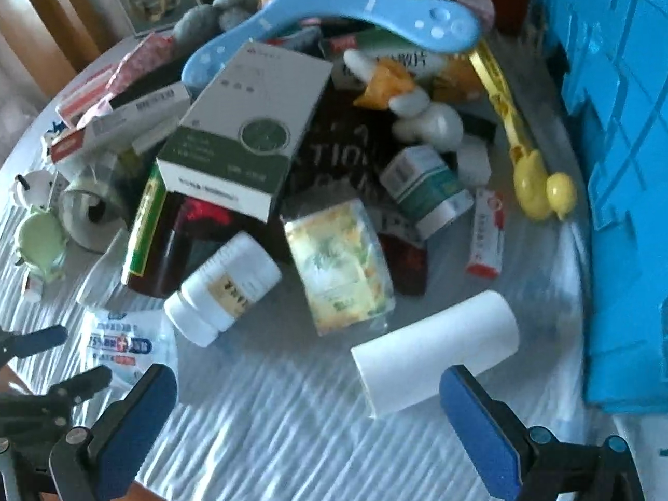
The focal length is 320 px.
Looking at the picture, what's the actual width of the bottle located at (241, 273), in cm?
Roughly 4.2 cm
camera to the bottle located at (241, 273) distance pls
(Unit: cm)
Roughly 19.6 cm
